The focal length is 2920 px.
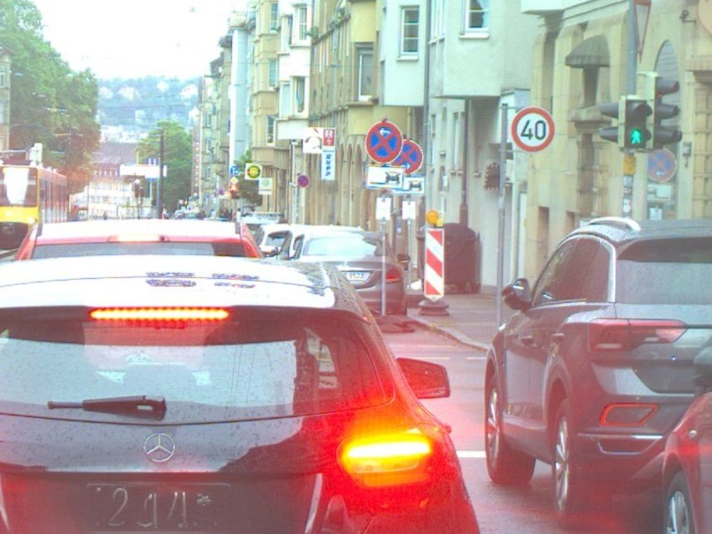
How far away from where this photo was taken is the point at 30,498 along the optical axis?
756cm

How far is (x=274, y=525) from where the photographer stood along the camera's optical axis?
298 inches

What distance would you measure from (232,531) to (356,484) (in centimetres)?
35

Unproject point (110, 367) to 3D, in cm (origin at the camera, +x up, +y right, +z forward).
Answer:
(-26, -64, 754)

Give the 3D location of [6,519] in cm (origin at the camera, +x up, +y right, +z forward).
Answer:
(-65, -91, 759)

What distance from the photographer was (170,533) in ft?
24.6

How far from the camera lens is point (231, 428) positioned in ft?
25.0

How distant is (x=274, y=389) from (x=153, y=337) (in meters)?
0.34

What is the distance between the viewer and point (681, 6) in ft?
129

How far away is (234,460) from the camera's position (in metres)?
7.58

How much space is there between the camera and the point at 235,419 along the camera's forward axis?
25.0 ft

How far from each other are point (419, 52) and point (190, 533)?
65898 mm

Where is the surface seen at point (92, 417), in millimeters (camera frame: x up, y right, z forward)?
(-389, -686, 7584)

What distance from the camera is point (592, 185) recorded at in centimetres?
4689

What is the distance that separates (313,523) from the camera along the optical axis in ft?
24.9

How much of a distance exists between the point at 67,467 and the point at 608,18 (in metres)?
39.1

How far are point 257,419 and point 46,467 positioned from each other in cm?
56
